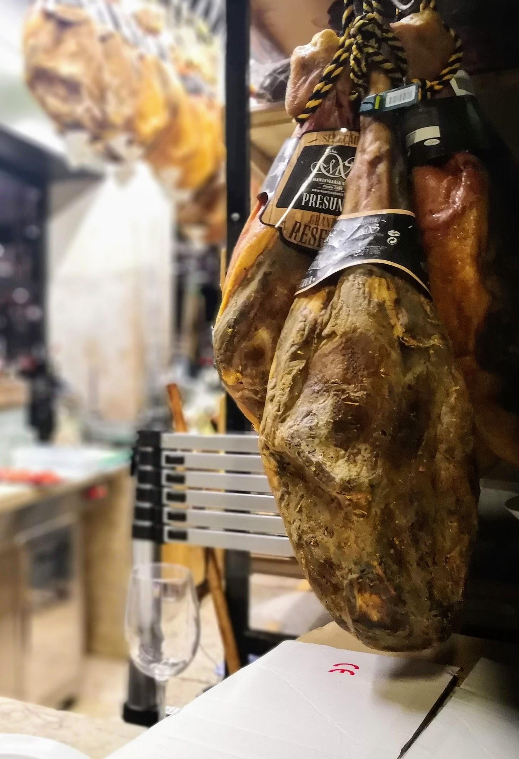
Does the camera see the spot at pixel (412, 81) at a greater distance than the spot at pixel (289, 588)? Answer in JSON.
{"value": false}

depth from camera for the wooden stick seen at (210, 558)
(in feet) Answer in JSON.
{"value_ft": 7.0}

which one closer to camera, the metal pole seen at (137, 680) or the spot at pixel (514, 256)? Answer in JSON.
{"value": "spot at pixel (514, 256)"}

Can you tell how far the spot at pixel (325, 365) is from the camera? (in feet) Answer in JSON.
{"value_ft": 4.9}

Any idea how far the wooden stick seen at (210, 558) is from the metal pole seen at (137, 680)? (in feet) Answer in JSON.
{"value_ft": 1.0}

